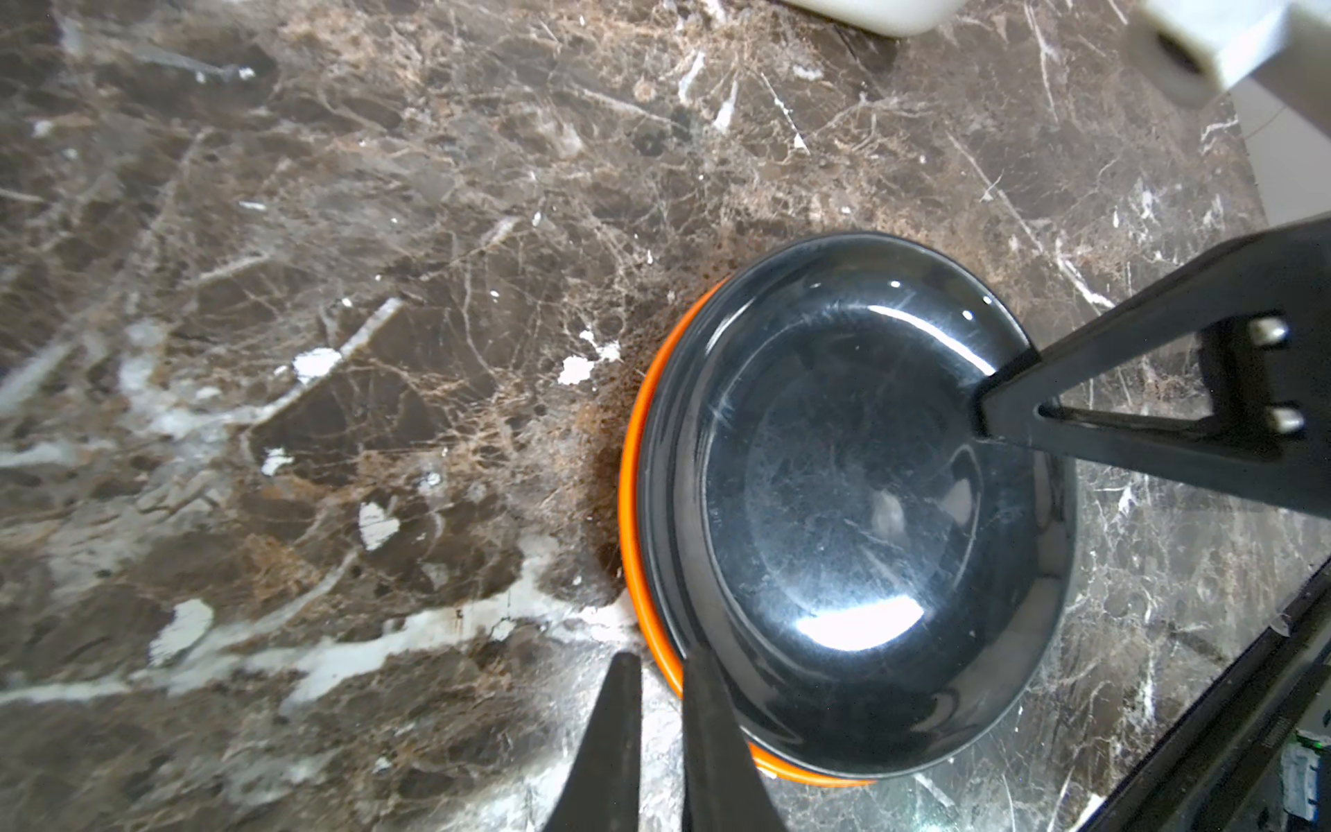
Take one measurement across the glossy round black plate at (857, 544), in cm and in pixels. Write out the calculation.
Actual span ≈ 14.7 cm
Edge pixels: (766, 257), (942, 758)
Span in the image = sqrt((942 - 766)^2 + (758 - 257)^2) = 531 px
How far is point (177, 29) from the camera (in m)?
0.11
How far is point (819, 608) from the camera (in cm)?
14.4
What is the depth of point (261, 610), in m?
0.10
